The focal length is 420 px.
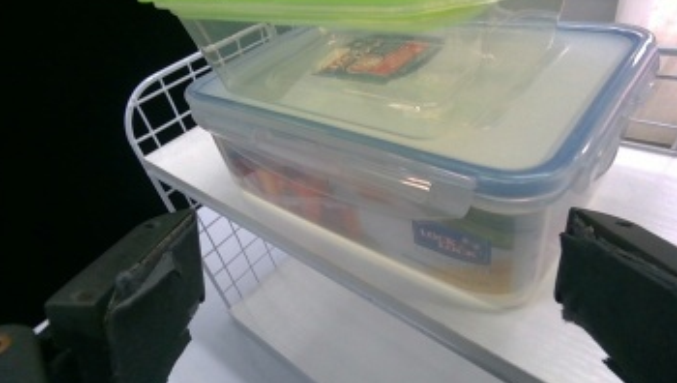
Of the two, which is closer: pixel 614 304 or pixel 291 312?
pixel 614 304

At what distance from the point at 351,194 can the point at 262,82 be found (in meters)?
0.077

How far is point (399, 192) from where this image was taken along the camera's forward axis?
14.4 centimetres

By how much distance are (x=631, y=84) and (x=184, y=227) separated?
157 mm

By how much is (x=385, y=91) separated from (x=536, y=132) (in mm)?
62

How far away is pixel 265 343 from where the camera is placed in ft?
1.282

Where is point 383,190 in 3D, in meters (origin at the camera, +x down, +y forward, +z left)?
(0.000, 0.153, -0.017)

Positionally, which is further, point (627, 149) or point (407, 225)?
point (627, 149)

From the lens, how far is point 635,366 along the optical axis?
7.3 cm

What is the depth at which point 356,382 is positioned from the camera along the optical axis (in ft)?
1.120

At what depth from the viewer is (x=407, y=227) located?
0.528ft

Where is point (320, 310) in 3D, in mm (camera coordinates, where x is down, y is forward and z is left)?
(116, 405, 18)

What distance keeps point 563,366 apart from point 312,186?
118 mm

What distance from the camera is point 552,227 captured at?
0.464 feet

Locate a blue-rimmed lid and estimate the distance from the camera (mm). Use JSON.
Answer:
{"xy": [438, 167], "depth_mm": 130}

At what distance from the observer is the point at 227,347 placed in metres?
0.413

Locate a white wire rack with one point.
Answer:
[167, 97]

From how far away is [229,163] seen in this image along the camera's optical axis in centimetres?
24.1
